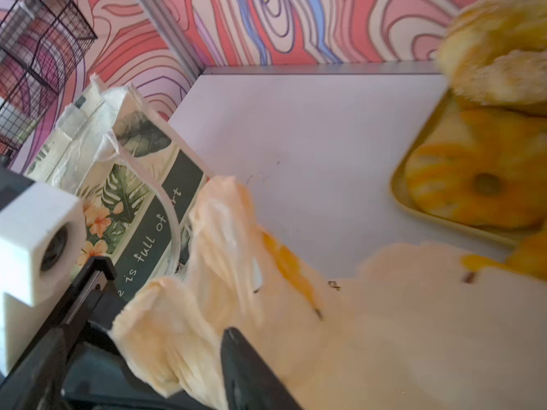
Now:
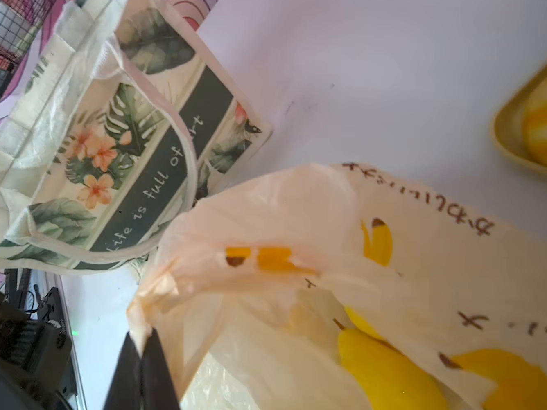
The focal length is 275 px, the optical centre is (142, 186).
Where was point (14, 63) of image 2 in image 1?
[14, 149]
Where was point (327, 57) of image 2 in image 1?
[271, 141]
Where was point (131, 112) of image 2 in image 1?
[123, 187]
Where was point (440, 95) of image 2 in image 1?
[352, 167]
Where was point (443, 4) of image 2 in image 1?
[341, 106]
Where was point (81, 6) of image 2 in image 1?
[79, 107]
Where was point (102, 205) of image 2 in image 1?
hidden
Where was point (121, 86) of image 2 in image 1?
[115, 166]
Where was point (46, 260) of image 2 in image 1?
hidden
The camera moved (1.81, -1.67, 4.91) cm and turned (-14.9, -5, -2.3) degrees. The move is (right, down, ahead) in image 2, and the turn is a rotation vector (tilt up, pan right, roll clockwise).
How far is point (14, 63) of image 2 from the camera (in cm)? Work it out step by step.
Same point in image 1: (14, 149)
Lens distortion: small, but non-square pixels can throw off triangulation
Depth by eye ≈ 42.7 cm
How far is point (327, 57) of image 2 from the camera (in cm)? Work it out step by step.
Same point in image 1: (271, 141)
Lens distortion: small, but non-square pixels can throw off triangulation
Depth by eye ≈ 35.3 cm
